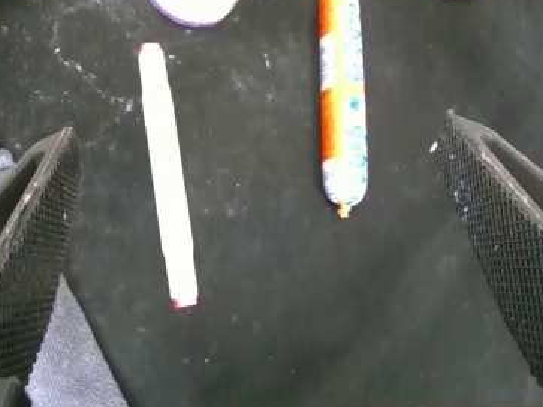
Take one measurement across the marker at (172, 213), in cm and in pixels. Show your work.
Physical span ~ 15.5 cm
Edges: (150, 44), (185, 307)
Span in pixels = sqrt((185 - 150)**2 + (307 - 44)**2) = 265 px
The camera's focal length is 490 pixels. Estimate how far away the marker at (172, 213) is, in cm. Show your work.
Depth = focal length * physical span / span in pixels = 490 * 15.5 / 265 = 28.7 cm
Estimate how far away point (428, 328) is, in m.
0.312
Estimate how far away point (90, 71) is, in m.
0.283
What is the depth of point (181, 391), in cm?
24.9
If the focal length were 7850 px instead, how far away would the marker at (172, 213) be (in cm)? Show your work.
Depth = focal length * physical span / span in pixels = 7850 * 15.5 / 265 = 459.2 cm
